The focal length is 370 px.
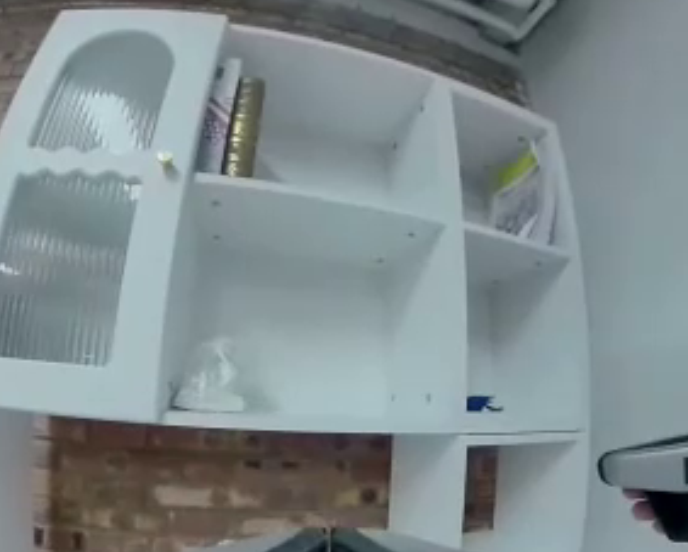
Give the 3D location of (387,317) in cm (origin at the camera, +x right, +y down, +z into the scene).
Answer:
(9.0, 8.3, 74.7)

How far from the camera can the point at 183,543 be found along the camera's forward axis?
0.562 meters

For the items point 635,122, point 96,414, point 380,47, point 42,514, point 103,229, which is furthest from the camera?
point 380,47

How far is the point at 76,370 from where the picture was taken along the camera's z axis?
13.67 inches

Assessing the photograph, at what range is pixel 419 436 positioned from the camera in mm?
579

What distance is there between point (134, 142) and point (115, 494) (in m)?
0.635

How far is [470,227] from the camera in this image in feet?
1.944

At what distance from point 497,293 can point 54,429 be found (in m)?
1.006

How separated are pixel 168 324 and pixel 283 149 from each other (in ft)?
1.721

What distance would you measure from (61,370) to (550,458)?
31.82 inches

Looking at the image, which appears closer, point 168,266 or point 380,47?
point 168,266

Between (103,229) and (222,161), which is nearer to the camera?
(103,229)

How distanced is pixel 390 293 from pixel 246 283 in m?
0.287

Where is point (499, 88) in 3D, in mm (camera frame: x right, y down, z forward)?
(573, -711, 1298)

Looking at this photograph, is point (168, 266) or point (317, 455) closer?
point (168, 266)

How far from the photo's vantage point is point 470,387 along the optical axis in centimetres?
77.5

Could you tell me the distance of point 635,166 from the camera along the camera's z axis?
89.5cm

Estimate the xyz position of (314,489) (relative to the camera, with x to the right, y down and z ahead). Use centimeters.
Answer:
(-5.8, 44.2, 67.4)

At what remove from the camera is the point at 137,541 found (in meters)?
0.536

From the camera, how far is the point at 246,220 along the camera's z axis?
589mm

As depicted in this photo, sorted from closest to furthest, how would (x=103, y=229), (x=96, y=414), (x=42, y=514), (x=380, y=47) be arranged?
(x=96, y=414) < (x=103, y=229) < (x=42, y=514) < (x=380, y=47)

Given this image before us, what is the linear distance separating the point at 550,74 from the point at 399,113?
898mm

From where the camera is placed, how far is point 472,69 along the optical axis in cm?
128.5
